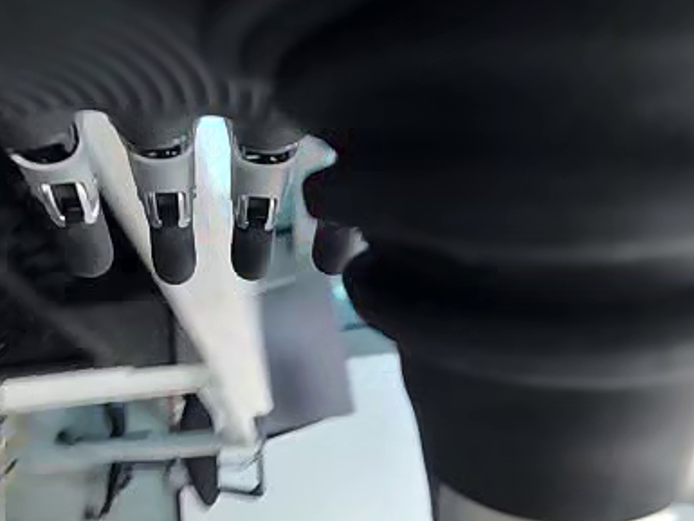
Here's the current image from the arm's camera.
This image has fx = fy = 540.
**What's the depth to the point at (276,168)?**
150 millimetres.

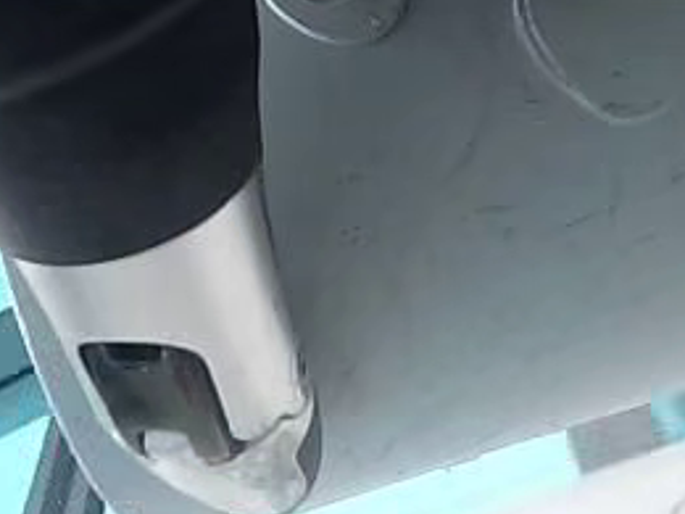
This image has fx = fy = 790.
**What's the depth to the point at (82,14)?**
51 millimetres.

